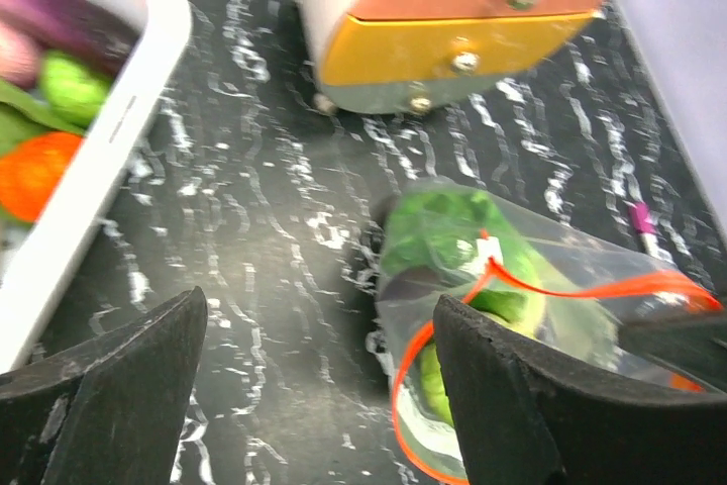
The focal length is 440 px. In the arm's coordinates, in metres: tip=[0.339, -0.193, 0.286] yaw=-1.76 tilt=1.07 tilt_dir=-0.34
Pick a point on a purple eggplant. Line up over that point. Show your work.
Purple eggplant: at (74, 25)
Going straight down, the gripper lands at: (244, 316)
Offset right in the image ≈ -0.138 m
Offset up in the image ≈ 0.200 m
Image right, in the arm's axes = (cos(yaw), sin(yaw)) = (cos(-1.76), sin(-1.76)) = (-0.188, -0.982)
Image up, in the arm's axes = (-sin(yaw), cos(yaw)) = (0.982, -0.188)
Move = offset right × image right + offset up × image up = -0.138 × (-0.188, -0.982) + 0.200 × (0.982, -0.188) = (0.222, 0.098) m
New position = tip + move = (0.339, -0.193) + (0.222, 0.098) = (0.561, -0.095) m
Length of the move = √(0.222² + 0.098²) = 0.243 m
Lined up before the move (within 0.02 m)? 0.243 ≥ 0.02, so no
